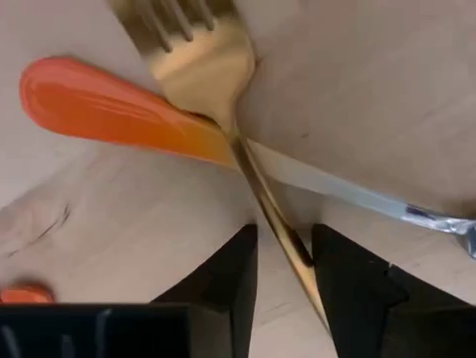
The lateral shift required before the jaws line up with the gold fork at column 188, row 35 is 27 mm left.
